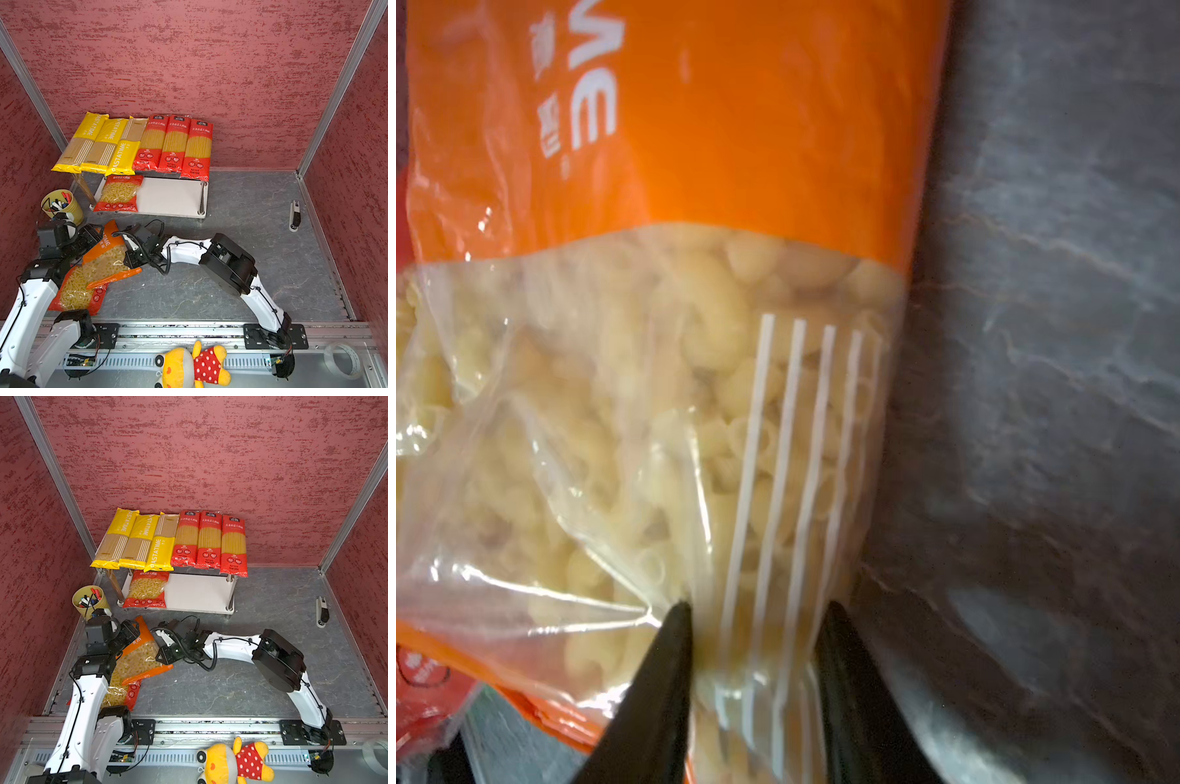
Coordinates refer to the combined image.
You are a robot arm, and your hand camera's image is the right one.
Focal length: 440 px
I can touch the macaroni bag @ (672, 203) with my fingertips by moving one centimetre left, eight centimetres up and two centimetres forward.
